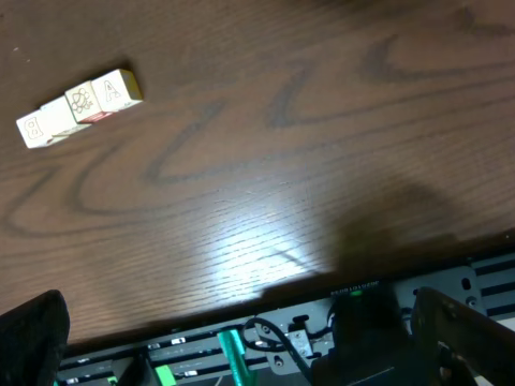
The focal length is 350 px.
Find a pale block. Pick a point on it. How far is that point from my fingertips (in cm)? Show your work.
Where the fingertips would meet: at (232, 319), depth ~ 9.5 cm
Pale block: at (62, 124), depth ~ 33.2 cm
Ahead = object depth - fingertip depth = 33.2 - 9.5 = 23.7 cm
Right of the fingertips ~ -16.3 cm
Down from the fingertips ~ -9.9 cm
Total distance = sqrt(ahead**2 + right**2 + down**2) = sqrt(23.7**2 + (-16.3)**2 + (-9.9)**2) = 30.4 cm
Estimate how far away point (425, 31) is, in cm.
28.9
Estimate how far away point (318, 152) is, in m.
0.32
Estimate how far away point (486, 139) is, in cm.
29.6
